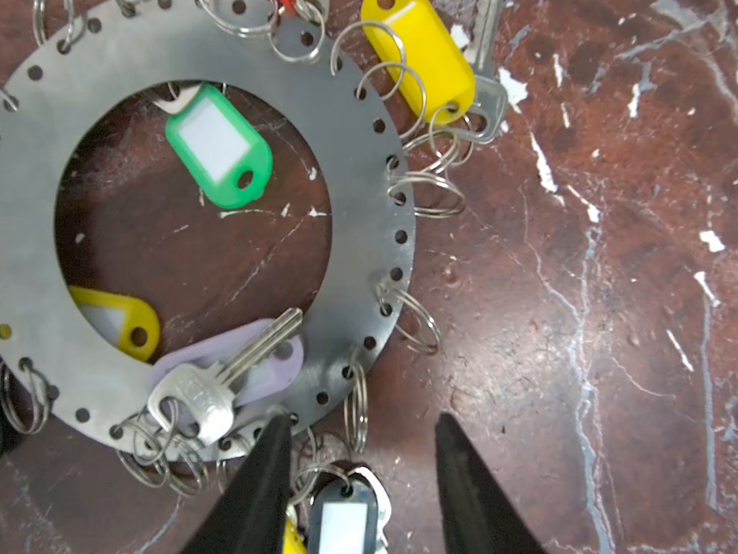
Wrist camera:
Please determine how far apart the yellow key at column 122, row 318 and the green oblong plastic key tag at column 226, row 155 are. 0.063 metres
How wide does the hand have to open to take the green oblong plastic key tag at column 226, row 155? 0.022 metres
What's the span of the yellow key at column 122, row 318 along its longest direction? 0.032 metres
